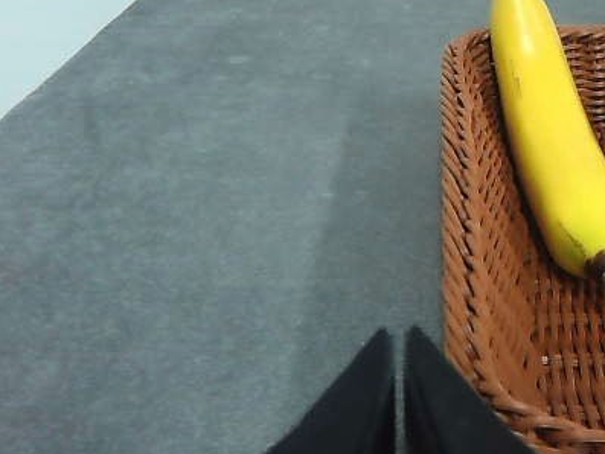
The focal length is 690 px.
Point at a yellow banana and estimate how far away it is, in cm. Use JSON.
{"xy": [576, 200], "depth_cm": 27.5}
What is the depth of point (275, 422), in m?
0.25
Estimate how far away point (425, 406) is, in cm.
9.2
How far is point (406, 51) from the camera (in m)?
0.54
